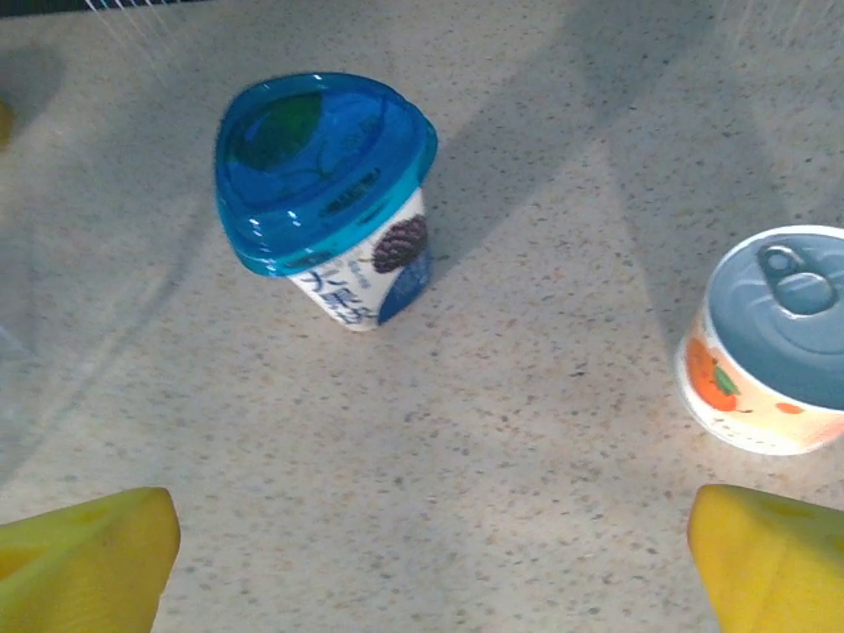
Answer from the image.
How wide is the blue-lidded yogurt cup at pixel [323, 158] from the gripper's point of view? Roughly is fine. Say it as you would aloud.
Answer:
three inches
